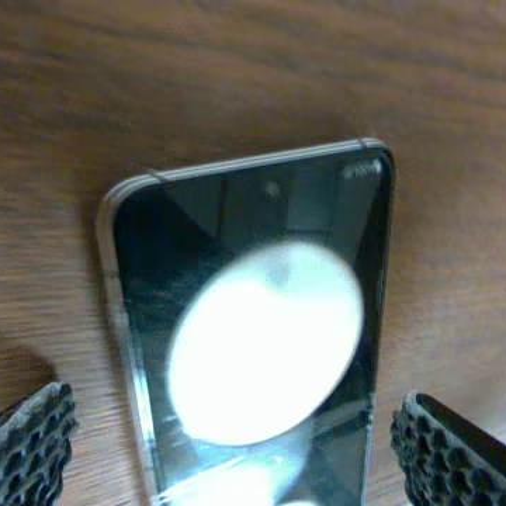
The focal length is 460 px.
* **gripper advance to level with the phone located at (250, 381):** 1.9 centimetres
